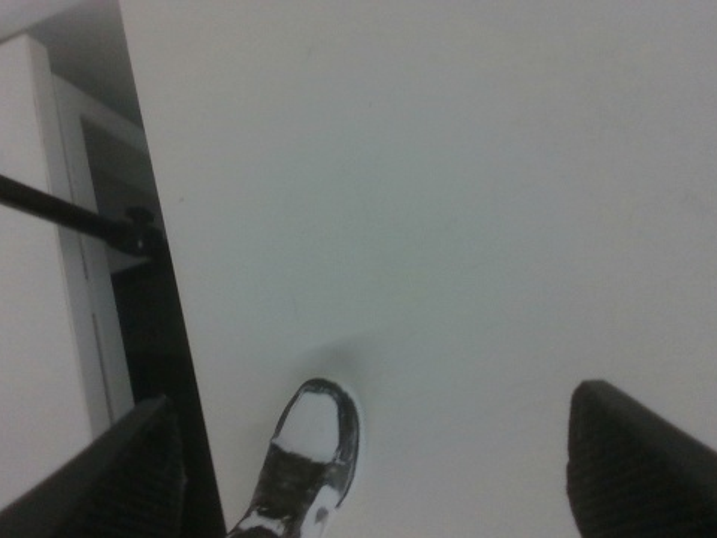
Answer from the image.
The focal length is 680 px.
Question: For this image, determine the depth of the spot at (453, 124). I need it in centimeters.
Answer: 44.8 centimeters.

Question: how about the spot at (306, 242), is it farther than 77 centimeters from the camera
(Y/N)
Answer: N.

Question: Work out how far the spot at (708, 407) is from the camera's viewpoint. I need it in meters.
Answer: 0.369 meters.

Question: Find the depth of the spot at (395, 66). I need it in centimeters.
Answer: 47.2 centimeters.

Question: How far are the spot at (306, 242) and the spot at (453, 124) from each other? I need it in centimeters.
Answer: 12.5 centimeters.

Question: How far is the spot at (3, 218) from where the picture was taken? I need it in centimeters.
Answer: 53.1 centimeters.

